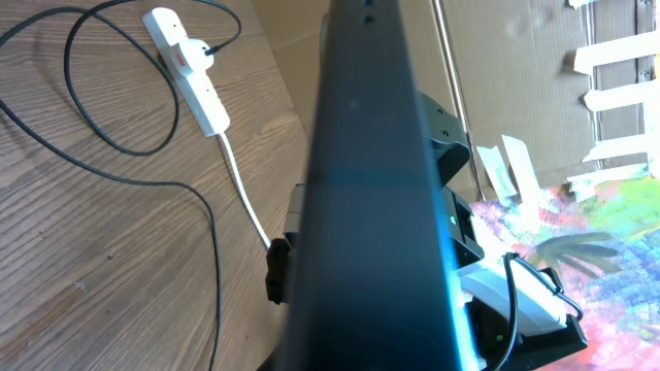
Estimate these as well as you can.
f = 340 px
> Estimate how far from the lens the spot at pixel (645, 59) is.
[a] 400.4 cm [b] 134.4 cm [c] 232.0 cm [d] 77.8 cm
[d]
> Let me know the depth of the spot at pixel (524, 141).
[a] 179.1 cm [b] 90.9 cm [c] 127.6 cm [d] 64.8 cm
[b]
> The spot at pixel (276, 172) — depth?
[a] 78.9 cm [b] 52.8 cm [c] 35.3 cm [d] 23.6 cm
[a]
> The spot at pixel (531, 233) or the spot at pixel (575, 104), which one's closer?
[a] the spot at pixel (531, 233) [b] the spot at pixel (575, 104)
[b]
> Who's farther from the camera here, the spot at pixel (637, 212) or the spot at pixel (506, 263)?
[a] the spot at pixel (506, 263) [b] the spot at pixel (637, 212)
[b]
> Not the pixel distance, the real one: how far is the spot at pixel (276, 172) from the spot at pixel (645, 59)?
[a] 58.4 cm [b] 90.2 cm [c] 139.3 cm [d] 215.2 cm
[b]
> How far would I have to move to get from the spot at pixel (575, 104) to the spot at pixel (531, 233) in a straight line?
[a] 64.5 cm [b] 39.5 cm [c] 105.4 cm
[b]
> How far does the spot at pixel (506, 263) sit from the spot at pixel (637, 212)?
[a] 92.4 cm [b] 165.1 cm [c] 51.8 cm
[a]
